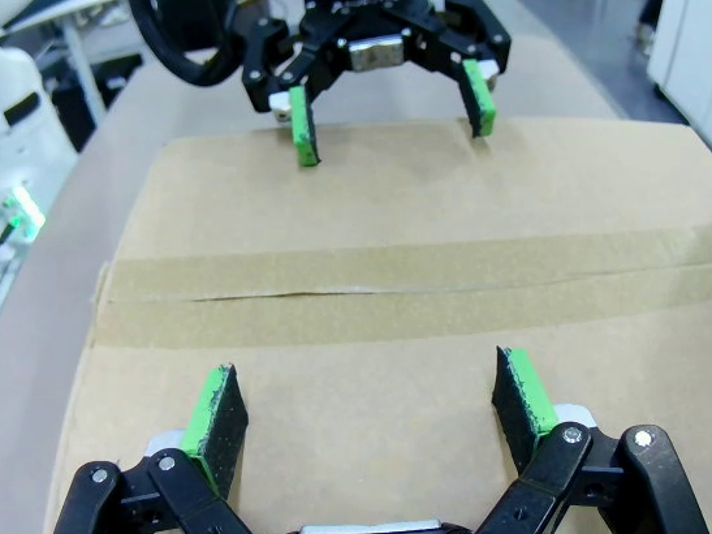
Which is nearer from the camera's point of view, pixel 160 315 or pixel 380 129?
pixel 160 315

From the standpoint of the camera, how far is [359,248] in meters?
0.201

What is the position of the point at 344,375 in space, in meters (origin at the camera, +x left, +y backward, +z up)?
(0.004, -0.161, -0.038)

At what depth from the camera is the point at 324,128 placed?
260mm

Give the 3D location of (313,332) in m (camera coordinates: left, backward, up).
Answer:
(0.016, -0.173, -0.024)

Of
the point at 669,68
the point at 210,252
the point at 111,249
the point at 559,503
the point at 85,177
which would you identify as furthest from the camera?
the point at 669,68

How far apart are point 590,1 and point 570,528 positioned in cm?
407.8

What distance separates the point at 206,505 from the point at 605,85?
8.655 feet

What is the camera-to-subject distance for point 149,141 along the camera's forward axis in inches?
17.77

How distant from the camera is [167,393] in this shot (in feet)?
0.499

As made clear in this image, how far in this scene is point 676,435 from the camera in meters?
0.129

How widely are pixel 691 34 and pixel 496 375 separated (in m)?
2.376

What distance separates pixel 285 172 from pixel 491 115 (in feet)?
0.361

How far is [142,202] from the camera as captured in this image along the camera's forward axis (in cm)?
22.6

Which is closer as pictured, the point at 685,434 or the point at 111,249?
the point at 685,434

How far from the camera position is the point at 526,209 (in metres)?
0.213

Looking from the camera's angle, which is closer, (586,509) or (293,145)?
(586,509)

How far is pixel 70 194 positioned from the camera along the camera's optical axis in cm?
40.2

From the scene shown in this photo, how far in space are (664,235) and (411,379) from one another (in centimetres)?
14.3

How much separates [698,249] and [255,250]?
0.209 metres

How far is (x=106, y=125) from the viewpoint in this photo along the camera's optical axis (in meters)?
0.482

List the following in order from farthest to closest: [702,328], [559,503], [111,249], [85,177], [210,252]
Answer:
[85,177]
[111,249]
[210,252]
[702,328]
[559,503]

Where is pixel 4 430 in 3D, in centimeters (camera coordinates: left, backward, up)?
(24.0, -24.7, -11.3)
